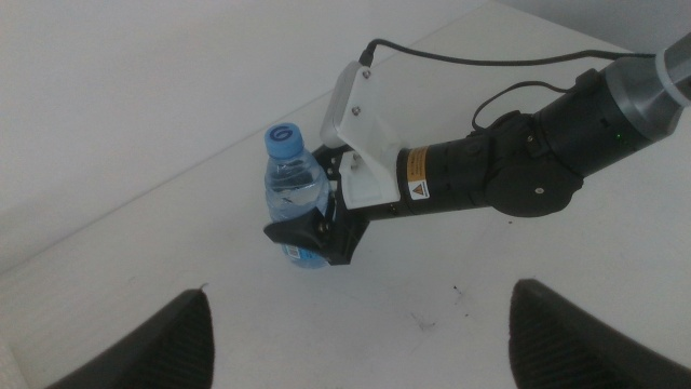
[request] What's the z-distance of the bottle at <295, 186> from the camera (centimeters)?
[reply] 42.4 centimeters
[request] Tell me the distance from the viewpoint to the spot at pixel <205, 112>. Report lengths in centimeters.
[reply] 61.8 centimeters
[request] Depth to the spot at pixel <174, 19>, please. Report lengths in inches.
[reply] 20.9 inches
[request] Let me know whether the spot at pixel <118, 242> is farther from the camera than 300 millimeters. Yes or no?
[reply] yes
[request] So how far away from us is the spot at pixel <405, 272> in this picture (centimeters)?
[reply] 49.5 centimeters
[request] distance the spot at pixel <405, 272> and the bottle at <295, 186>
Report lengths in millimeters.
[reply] 152 millimeters
